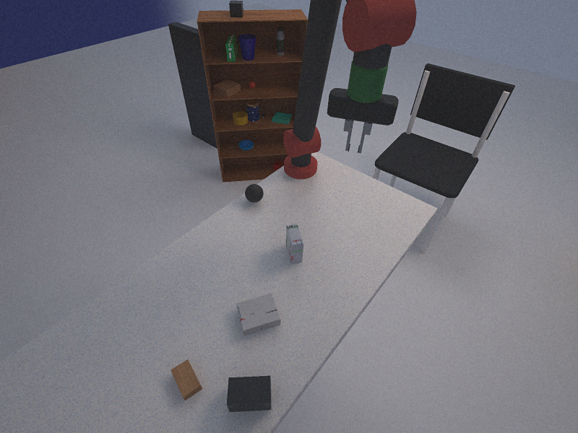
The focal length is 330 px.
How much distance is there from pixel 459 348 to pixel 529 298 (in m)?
0.53

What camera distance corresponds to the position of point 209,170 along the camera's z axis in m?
2.39

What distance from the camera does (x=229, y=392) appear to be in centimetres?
58.9

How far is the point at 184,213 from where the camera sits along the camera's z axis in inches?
81.40

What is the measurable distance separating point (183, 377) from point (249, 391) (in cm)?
13.9

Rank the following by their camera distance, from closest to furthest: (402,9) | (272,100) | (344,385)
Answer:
1. (402,9)
2. (344,385)
3. (272,100)

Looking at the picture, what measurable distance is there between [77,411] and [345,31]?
2.814 ft

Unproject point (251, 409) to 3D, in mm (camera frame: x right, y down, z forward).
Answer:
(-69, 357, 603)

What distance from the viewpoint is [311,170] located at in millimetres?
1082

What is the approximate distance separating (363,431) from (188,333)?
93.9 cm

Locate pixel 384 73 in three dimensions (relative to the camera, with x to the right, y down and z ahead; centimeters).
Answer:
(18.2, -27.3, 62.2)

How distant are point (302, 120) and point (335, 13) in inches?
11.48

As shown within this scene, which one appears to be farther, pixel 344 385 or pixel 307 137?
pixel 344 385

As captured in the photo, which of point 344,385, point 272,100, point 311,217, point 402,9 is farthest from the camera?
point 272,100

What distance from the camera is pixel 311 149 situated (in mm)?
1039

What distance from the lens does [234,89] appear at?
1906 millimetres

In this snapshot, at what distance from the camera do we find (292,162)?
1089 millimetres

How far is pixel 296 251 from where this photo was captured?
81.4 centimetres

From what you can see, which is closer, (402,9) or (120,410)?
(402,9)

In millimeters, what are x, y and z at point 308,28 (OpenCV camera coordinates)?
(46, -433, 751)

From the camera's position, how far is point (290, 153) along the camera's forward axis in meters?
1.04

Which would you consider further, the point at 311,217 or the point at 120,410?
the point at 311,217

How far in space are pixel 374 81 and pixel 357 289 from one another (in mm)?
470
